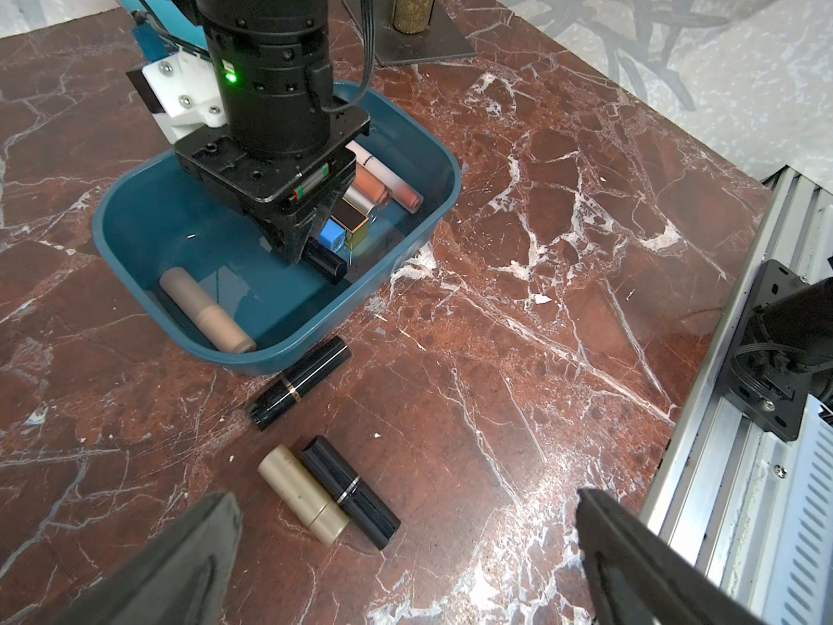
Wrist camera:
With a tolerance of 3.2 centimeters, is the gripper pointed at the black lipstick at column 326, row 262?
No
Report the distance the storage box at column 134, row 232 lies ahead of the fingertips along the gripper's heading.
Approx. 7.1 inches
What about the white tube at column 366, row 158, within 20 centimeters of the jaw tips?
No
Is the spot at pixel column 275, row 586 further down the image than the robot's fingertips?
Yes
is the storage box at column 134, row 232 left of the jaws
Yes
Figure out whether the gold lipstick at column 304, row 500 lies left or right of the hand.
Left
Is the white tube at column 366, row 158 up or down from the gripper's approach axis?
Up
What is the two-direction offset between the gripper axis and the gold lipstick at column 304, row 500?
2.4 inches left, then 4.2 inches down
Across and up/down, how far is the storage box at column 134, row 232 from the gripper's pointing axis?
7.5 inches left, then 0.9 inches up
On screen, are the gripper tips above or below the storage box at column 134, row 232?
Below
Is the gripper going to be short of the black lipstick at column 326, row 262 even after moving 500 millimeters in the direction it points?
No
